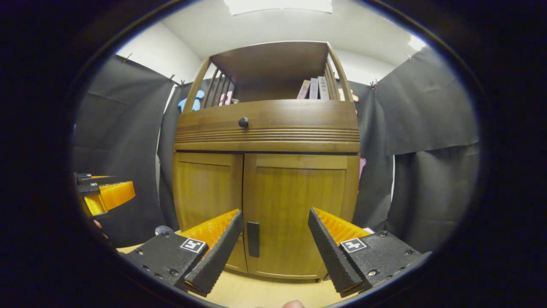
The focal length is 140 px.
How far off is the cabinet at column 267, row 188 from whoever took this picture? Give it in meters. 0.314 m, roughly.
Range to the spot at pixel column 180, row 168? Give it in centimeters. Close to 36.6 cm.
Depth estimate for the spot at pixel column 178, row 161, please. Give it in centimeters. That's 36.8 cm.
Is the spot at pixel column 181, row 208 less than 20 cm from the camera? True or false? False.
